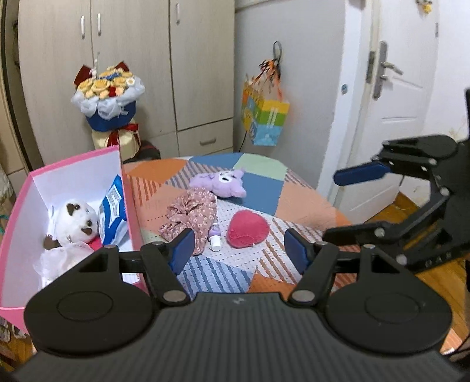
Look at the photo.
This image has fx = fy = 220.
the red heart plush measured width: 59 mm
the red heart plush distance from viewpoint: 319 mm
